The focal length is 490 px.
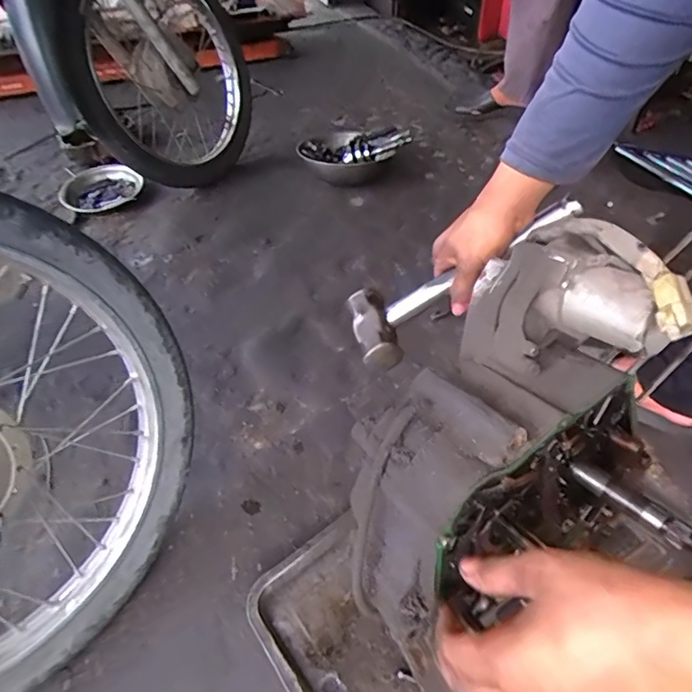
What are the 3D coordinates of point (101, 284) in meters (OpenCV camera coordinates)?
(-0.257, -0.065, 0.519)

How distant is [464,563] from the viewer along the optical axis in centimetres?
30.0

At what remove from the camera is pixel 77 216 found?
1.254m

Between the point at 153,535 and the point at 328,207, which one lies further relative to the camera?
the point at 328,207

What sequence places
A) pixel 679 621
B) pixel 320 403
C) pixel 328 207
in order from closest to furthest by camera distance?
1. pixel 679 621
2. pixel 320 403
3. pixel 328 207

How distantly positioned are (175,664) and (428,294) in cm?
50.7

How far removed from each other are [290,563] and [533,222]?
0.482 m

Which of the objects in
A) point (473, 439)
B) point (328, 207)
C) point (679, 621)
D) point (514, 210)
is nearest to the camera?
point (679, 621)

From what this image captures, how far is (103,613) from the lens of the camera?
57.8 centimetres

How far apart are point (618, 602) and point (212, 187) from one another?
4.221 ft

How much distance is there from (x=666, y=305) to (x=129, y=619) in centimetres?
65.2

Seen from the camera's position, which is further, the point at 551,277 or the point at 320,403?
the point at 320,403

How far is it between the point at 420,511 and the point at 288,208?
1058mm

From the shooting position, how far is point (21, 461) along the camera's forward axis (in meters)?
0.492

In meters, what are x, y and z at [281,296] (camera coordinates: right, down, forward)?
(-0.133, -0.102, 1.022)

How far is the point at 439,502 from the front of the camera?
12.30 inches

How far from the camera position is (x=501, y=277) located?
379mm

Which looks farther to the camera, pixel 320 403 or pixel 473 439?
pixel 320 403

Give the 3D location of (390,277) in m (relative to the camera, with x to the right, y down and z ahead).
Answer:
(0.094, -0.145, 1.041)

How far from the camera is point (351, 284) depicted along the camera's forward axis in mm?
1029

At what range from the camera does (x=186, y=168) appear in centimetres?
125.0

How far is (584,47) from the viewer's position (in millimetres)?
393

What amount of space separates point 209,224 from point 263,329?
0.422m
